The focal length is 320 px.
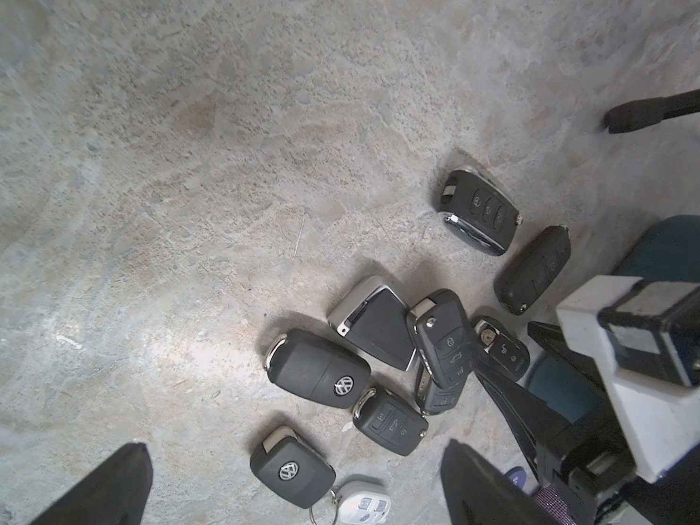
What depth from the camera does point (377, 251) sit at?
19.3 centimetres

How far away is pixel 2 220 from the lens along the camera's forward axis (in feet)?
0.321

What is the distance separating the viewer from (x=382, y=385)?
0.718 feet

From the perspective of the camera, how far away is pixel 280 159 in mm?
148

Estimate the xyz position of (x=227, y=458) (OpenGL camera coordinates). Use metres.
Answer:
(-0.075, -0.111, -0.178)

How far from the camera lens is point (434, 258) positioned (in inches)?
8.58

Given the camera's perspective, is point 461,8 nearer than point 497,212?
Yes

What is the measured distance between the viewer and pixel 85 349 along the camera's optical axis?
12.3 centimetres

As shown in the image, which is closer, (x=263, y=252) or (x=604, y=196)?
(x=263, y=252)

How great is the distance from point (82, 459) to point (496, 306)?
283 mm

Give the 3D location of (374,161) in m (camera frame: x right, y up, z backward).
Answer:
(0.011, 0.050, -0.175)

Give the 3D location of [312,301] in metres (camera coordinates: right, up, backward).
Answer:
(-0.023, -0.021, -0.178)

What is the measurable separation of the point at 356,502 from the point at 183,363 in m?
0.170

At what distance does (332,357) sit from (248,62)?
0.141 meters

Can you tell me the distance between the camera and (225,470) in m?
0.179

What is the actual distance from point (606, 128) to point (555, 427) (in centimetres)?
20.0

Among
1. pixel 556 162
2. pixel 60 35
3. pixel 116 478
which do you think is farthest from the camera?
pixel 556 162

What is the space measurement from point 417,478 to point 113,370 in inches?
10.23

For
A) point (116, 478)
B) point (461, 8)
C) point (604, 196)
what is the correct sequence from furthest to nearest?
point (604, 196) > point (461, 8) > point (116, 478)

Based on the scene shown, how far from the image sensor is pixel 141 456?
77mm

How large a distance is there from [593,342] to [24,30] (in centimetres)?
26.9

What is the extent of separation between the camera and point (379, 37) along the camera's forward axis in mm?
158
